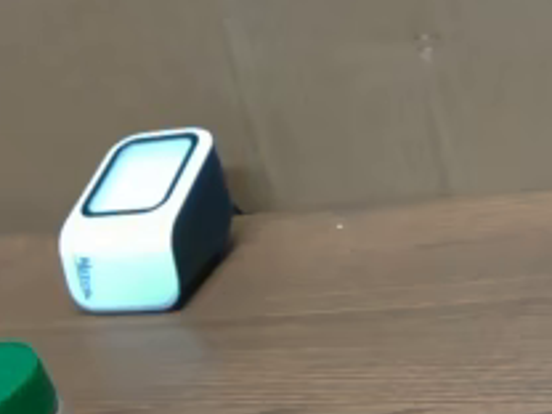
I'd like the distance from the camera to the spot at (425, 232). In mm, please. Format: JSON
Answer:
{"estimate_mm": 597}
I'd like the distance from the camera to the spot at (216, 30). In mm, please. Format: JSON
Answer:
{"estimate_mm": 664}
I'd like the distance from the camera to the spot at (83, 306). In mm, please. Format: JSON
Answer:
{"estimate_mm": 634}
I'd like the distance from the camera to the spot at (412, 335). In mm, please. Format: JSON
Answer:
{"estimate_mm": 480}
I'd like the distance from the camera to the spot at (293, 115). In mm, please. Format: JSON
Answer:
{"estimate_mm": 669}
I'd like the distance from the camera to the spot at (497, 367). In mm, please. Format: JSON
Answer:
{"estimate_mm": 428}
